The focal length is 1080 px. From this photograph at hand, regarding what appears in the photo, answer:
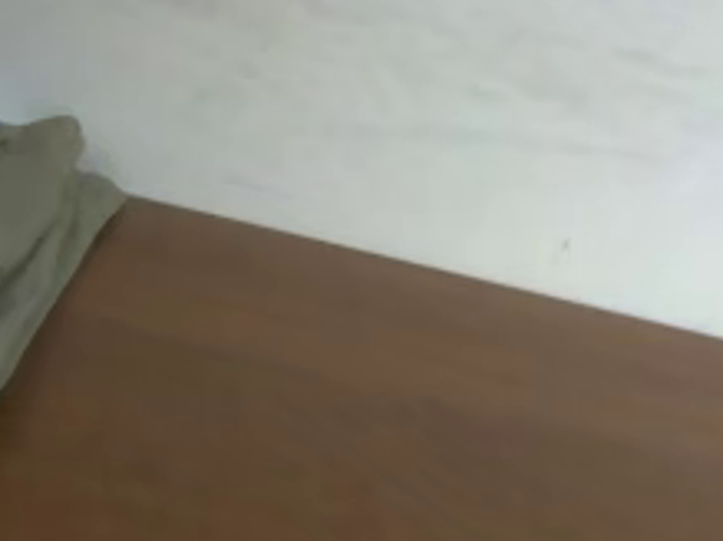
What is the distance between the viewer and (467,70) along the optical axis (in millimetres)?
601

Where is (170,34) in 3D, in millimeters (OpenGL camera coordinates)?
(-106, 128, -593)

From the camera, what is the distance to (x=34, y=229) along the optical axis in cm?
49.1

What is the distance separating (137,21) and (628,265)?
0.314m

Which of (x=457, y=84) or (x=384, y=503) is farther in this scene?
(x=457, y=84)

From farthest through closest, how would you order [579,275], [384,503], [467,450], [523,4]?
[579,275] → [523,4] → [467,450] → [384,503]

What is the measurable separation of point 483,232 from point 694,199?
0.119 metres

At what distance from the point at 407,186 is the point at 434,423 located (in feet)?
0.598

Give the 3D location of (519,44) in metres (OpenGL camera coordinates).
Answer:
(0.083, 0.120, -0.595)

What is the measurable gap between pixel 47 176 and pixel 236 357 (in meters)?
0.141

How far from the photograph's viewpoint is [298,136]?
0.615 meters

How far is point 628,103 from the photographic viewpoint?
1.997 ft

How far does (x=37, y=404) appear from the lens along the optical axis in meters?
0.419

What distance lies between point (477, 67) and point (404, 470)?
0.250 metres

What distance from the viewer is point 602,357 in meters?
0.597

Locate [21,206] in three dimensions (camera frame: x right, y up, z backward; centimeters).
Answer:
(-16.2, 3.0, -50.2)

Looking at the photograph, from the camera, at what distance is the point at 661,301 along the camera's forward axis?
656 millimetres

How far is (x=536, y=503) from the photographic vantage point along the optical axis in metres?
0.451

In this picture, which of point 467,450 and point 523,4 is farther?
point 523,4

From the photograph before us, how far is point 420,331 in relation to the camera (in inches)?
22.36

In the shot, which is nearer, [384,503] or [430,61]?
[384,503]

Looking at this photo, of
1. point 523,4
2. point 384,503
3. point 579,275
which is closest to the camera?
point 384,503

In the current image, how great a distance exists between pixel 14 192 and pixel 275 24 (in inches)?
6.83
